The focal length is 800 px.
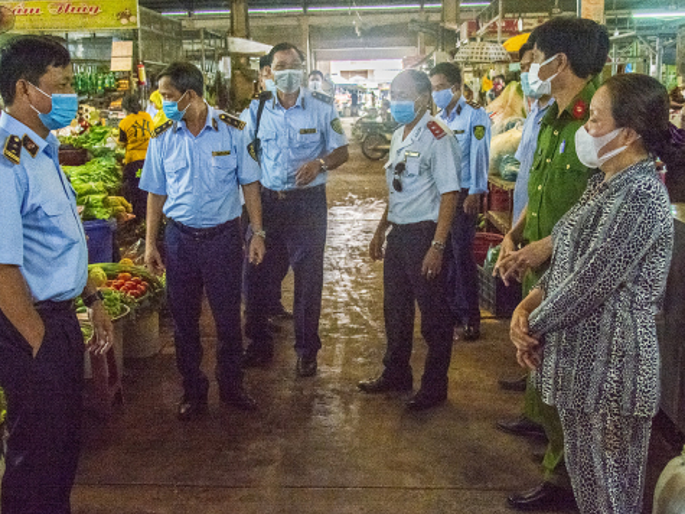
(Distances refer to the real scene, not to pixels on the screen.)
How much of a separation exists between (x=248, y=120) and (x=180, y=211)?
126 cm

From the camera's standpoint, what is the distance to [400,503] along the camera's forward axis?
358 cm

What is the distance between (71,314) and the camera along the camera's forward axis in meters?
2.74

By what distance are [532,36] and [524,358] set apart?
64.1 inches

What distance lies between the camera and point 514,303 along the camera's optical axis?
653 centimetres

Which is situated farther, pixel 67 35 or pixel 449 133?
pixel 67 35

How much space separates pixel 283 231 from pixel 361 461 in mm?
1794

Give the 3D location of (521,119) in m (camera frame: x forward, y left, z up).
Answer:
(8.24, -1.81, 1.40)

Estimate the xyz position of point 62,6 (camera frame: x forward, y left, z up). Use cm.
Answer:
(1207, 425, 380)

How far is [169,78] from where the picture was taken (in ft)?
13.9

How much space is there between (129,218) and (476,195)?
11.2ft

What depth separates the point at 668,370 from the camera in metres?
4.05

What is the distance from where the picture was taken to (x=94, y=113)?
12.8 metres

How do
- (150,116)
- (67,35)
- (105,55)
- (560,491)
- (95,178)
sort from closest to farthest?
(560,491), (95,178), (150,116), (67,35), (105,55)

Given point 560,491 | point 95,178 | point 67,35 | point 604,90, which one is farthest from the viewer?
point 67,35

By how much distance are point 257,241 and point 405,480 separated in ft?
5.38

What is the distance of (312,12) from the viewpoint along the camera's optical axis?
2560cm

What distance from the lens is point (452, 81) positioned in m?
6.62

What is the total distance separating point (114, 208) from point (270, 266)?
2564 millimetres

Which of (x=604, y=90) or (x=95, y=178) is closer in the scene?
(x=604, y=90)

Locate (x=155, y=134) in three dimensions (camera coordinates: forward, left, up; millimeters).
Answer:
(4480, 1056, 686)

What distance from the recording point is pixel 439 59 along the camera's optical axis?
13.1m

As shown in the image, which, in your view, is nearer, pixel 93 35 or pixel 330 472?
pixel 330 472
